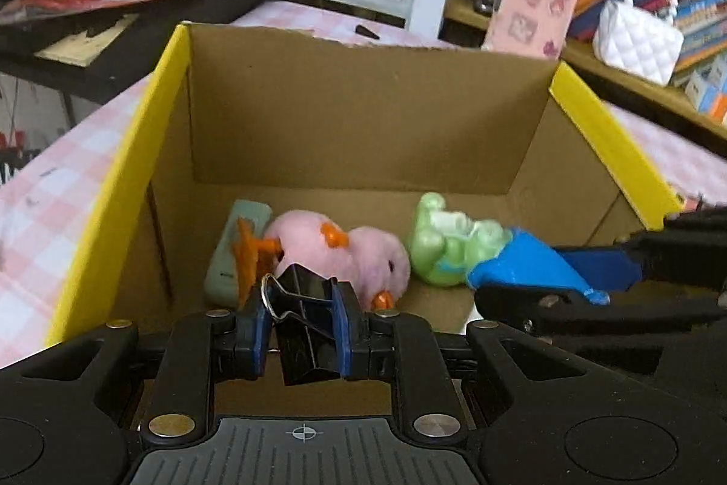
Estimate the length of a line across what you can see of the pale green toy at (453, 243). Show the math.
True size ≈ 4.3 cm
Edge pixels: (433, 284), (467, 216)
Apparent size = √((467 - 433)² + (284 - 216)²) = 76 px
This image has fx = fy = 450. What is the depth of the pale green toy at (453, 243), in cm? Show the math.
Depth = focal length × true size / apparent size = 450 × 4.3 / 76 = 25.5 cm
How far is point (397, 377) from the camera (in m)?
0.075
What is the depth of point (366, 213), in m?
0.302
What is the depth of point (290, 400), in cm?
19.8
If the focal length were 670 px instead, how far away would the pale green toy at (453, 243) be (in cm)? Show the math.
Depth = focal length × true size / apparent size = 670 × 4.3 / 76 = 37.9 cm
